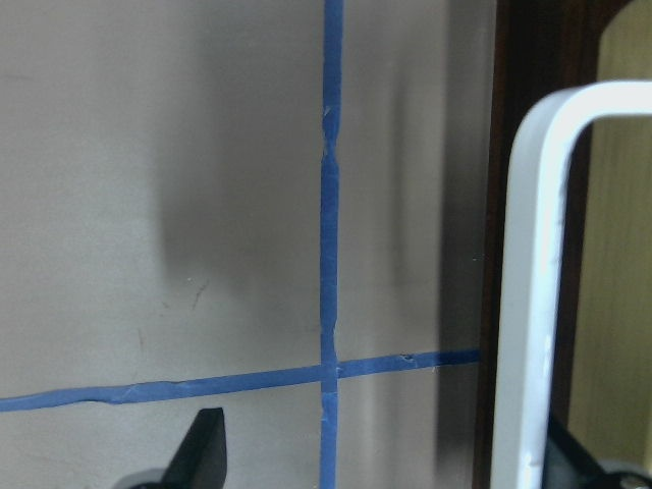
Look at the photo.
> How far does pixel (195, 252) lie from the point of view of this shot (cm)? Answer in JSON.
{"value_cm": 24.4}
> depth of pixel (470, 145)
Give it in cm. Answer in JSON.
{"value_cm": 27.2}
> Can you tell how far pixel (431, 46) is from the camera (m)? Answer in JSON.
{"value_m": 0.256}
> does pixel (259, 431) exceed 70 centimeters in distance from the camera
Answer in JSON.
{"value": false}
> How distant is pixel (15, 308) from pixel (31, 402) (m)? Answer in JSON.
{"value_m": 0.050}
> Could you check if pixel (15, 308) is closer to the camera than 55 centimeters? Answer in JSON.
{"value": true}
